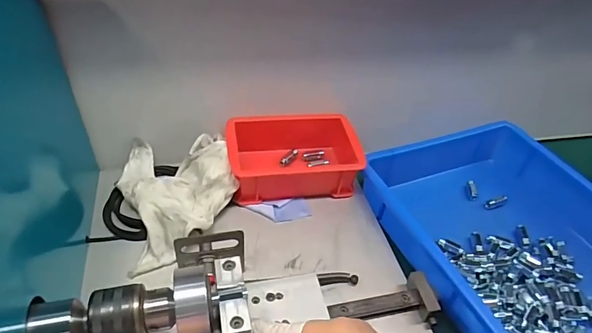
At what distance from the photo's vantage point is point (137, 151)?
482 mm

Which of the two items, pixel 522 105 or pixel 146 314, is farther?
pixel 522 105

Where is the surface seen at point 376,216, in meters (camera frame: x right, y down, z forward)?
(0.094, 0.058, 0.481)

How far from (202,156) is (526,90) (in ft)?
2.027

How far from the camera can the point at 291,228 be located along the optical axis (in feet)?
1.465

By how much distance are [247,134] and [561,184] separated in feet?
1.274

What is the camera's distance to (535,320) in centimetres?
40.5

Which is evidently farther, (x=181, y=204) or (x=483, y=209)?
(x=483, y=209)

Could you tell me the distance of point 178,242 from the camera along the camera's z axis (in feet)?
1.156

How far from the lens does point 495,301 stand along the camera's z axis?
1.314ft

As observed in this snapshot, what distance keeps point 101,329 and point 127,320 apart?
0.016 metres

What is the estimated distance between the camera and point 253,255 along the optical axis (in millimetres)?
416

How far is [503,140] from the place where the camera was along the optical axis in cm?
56.0

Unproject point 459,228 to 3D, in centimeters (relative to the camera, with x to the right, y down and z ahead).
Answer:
(19.5, 7.4, 48.9)

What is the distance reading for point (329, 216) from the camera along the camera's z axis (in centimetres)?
46.2

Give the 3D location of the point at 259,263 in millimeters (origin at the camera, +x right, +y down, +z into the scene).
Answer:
(-36, 97, 410)

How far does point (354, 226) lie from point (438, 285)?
0.340 ft

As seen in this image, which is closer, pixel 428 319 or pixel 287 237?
pixel 428 319

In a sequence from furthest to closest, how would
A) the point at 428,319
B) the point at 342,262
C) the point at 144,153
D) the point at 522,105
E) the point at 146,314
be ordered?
the point at 522,105
the point at 144,153
the point at 342,262
the point at 428,319
the point at 146,314

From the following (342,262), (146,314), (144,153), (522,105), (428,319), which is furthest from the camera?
(522,105)

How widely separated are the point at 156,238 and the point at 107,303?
13.5 cm

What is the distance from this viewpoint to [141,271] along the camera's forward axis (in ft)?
1.281
